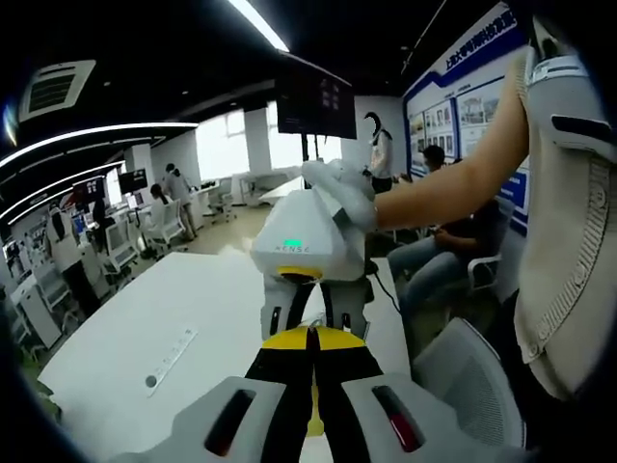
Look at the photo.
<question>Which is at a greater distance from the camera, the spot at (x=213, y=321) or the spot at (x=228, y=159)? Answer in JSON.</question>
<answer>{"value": "spot at (x=228, y=159)"}</answer>
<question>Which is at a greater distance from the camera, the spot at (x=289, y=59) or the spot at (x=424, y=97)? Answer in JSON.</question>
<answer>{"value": "spot at (x=424, y=97)"}</answer>
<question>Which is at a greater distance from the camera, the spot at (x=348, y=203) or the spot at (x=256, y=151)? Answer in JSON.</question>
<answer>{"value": "spot at (x=256, y=151)"}</answer>
